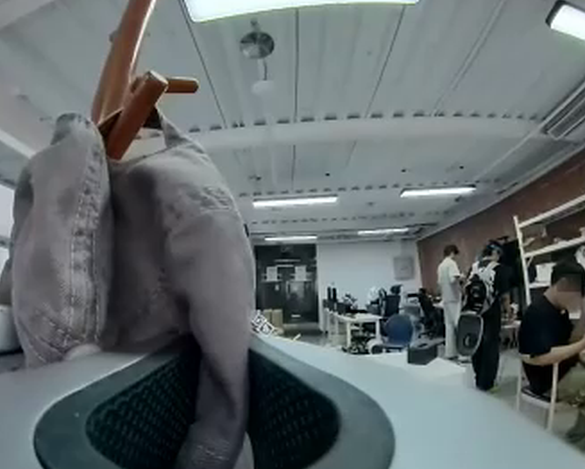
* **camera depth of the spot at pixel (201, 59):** 177.4 centimetres
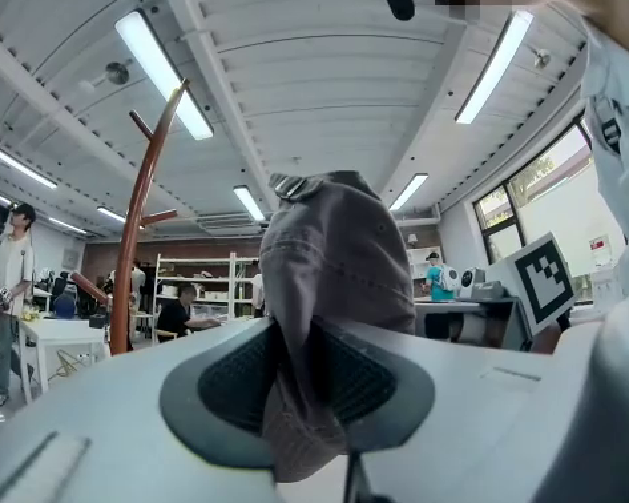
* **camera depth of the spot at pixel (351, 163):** 275.5 centimetres
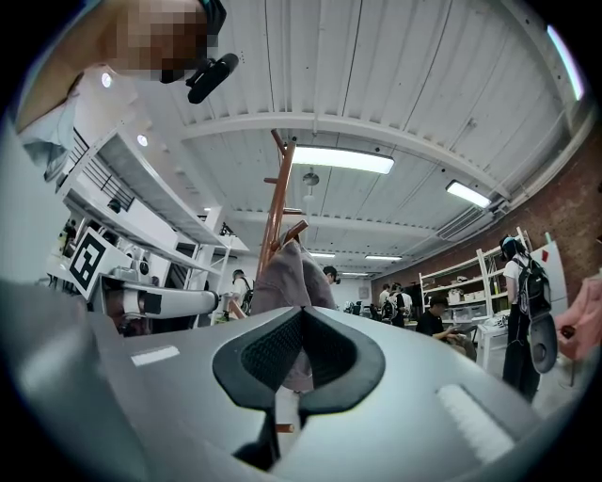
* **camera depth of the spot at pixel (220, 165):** 199.2 centimetres
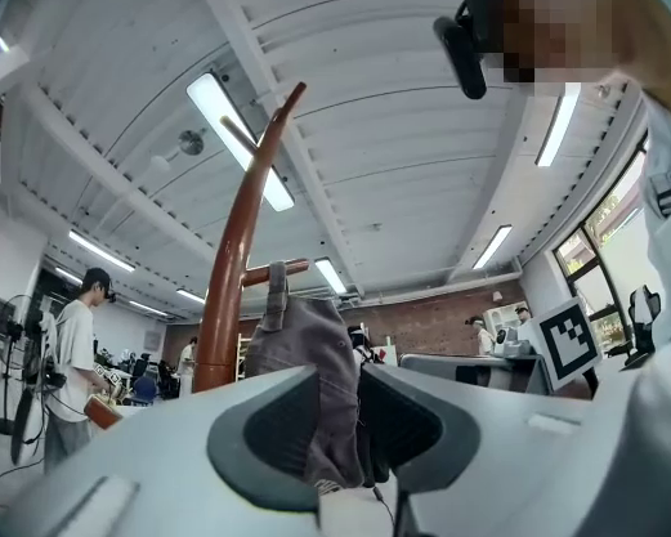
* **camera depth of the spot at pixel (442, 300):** 402.8 centimetres
